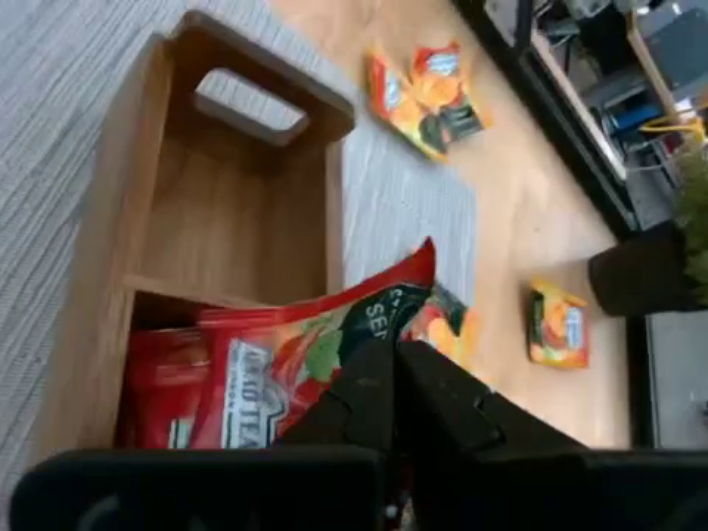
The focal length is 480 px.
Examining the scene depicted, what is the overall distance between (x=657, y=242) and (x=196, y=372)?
0.43 m

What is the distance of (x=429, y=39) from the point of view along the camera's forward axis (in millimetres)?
390

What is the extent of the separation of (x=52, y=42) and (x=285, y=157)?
0.10 meters

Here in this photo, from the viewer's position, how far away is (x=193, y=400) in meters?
0.12

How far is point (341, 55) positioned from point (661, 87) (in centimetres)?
183.8

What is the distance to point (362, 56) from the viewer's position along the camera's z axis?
1.032ft

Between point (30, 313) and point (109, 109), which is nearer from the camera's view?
point (30, 313)

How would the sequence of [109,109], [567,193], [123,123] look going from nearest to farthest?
[123,123] < [109,109] < [567,193]

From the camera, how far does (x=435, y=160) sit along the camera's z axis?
1.095 ft

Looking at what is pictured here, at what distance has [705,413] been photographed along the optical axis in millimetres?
3163

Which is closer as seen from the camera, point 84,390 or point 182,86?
point 84,390

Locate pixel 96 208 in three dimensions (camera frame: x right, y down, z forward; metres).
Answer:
(-0.079, -0.017, 0.146)

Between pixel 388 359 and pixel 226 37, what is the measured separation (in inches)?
4.76

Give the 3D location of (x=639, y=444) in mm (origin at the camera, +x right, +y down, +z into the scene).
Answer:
(248, 156, 417)

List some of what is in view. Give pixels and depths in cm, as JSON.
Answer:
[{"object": "red sachet", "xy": [276, 369], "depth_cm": 12.1}, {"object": "plant pot", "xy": [636, 270], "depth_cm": 43.1}]

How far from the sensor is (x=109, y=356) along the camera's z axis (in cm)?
11.0

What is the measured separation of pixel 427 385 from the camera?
7.8 centimetres

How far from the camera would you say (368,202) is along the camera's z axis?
271 mm
